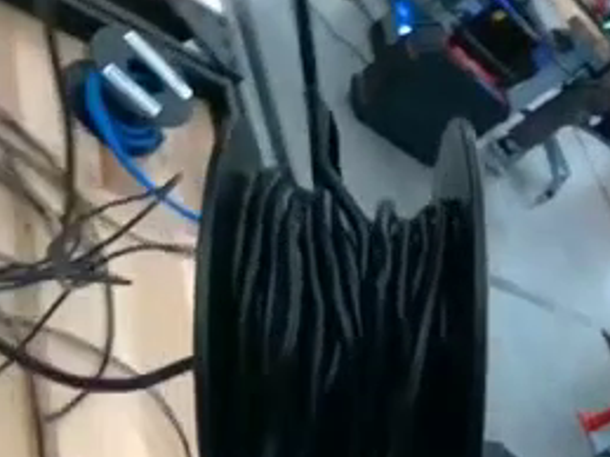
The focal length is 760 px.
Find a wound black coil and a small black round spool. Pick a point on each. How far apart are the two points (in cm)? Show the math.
Wound black coil: at (340, 290), depth ≈ 11.1 cm
Small black round spool: at (429, 439), depth ≈ 10.6 cm
Difference across the image ≈ 2.5 cm
Depth difference = 11.1 - 10.6 = 0.5 cm
Total distance = √(difference across the image² + depth difference²) = √(2.5² + 0.5²) = 2.5 cm
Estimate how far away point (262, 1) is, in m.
2.614
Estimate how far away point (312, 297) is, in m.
0.111
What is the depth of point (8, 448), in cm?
30.6
